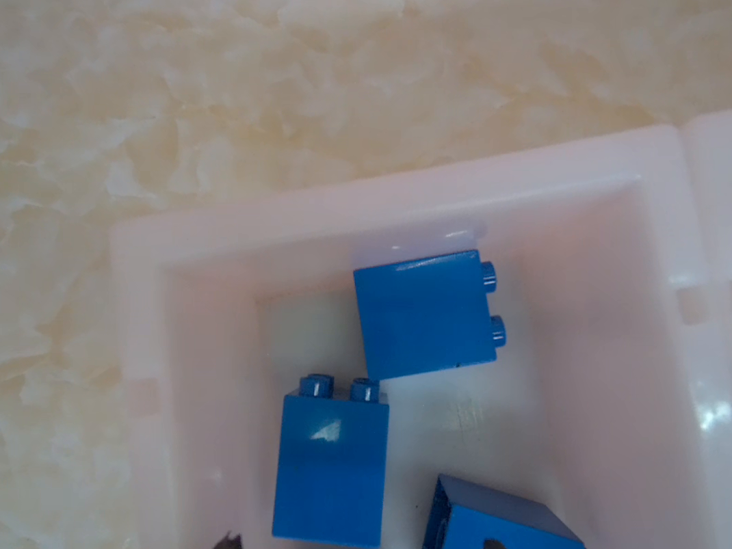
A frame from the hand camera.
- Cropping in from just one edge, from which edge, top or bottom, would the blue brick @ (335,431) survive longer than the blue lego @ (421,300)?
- Top
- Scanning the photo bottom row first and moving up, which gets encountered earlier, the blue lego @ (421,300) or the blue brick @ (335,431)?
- The blue brick
